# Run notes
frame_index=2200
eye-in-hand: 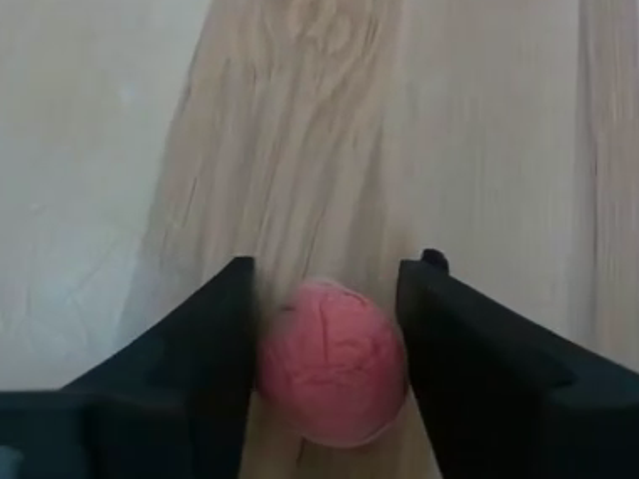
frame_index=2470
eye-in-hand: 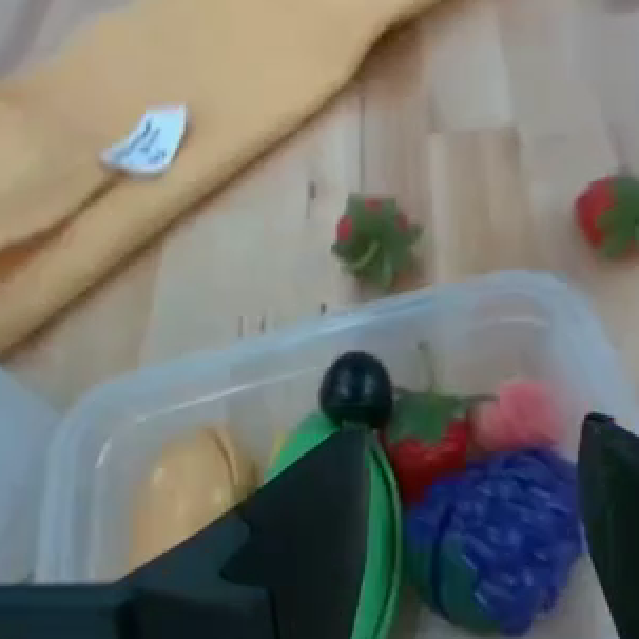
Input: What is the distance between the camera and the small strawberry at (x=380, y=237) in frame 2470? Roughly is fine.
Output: Roughly 0.28 m.
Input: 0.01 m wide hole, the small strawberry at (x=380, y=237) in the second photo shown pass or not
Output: no
